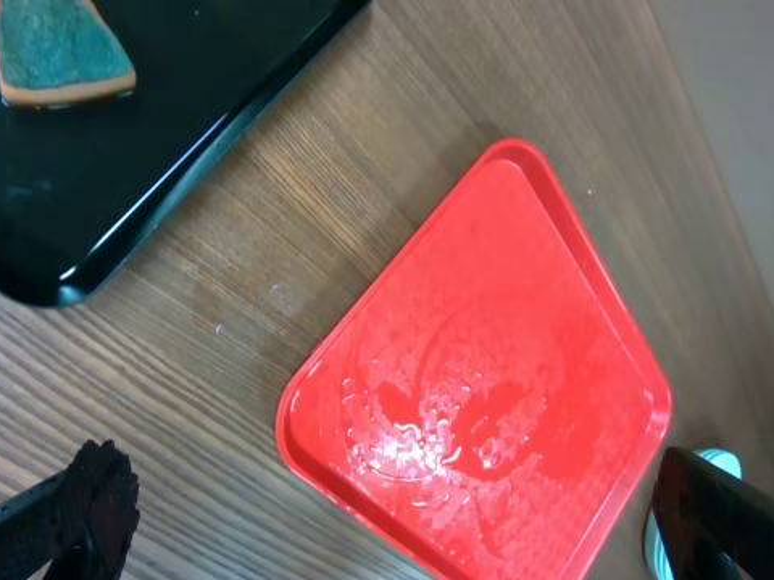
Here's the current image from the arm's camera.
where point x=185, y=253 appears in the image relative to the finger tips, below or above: above
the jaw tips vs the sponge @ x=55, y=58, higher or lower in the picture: lower
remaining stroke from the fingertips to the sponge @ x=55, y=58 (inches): 7
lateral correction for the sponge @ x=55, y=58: left
